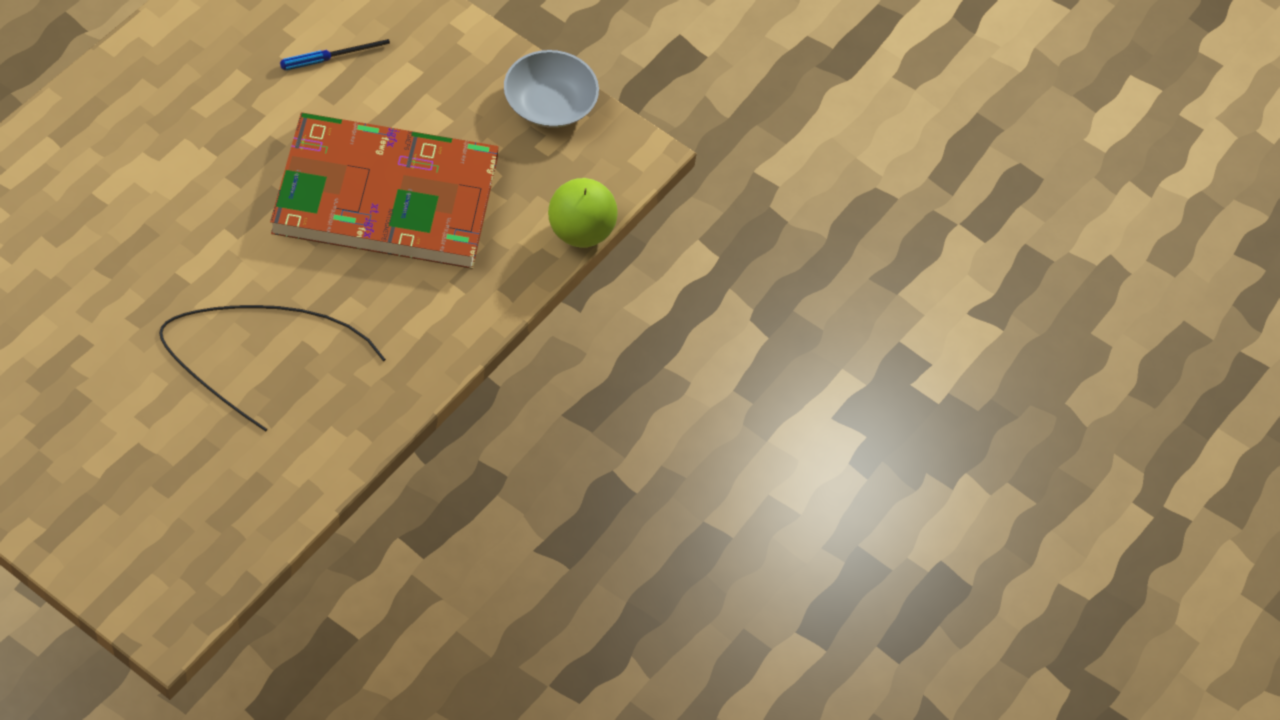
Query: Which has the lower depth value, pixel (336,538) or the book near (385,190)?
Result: the book near (385,190)
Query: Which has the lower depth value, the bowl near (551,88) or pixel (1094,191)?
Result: the bowl near (551,88)
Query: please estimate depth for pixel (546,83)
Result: 9.8 feet
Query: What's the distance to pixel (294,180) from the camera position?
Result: 9.4 feet
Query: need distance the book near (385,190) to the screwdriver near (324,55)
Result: 0.7 feet
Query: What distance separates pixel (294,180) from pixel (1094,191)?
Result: 5.4 feet
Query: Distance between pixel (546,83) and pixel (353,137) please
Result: 0.8 feet
